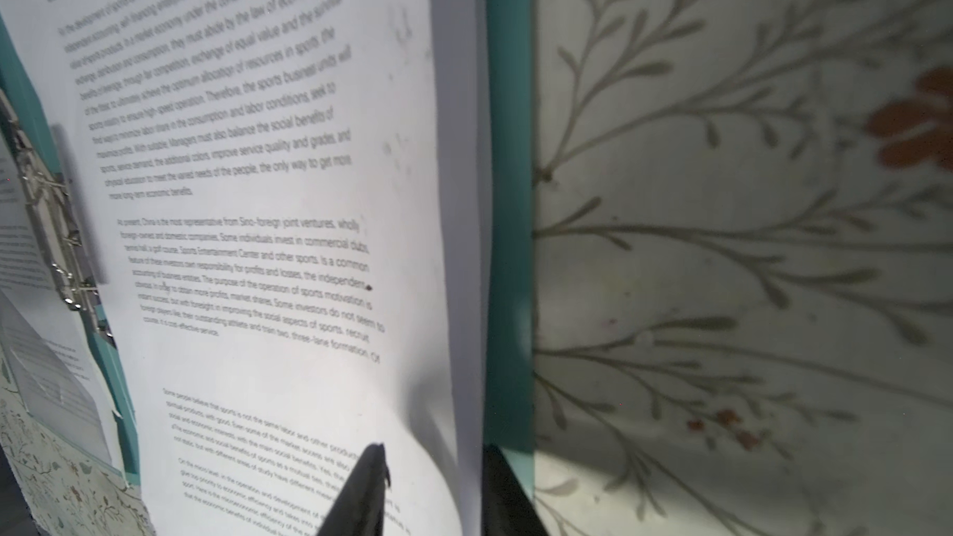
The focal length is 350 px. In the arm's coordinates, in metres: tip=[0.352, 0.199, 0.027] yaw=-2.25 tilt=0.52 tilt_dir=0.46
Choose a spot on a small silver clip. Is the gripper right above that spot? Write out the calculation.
Small silver clip: at (47, 196)
Where the gripper would land: (449, 431)
Offset right in the picture ≈ -0.178 m
Offset up in the picture ≈ 0.061 m
Picture right, in the arm's axes = (cos(yaw), sin(yaw)) = (cos(-2.25), sin(-2.25)) = (-0.628, -0.778)
Picture up, in the arm's axes = (-sin(yaw), cos(yaw)) = (0.778, -0.628)
Move = offset right × picture right + offset up × picture up = -0.178 × (-0.628, -0.778) + 0.061 × (0.778, -0.628) = (0.159, 0.100) m
Target = tip + move = (0.352, 0.199) + (0.159, 0.100) = (0.511, 0.299) m
Length of the move = √(0.159² + 0.100²) = 0.188 m
Lined up (within 0.02 m)? 0.188 ≥ 0.02, so no
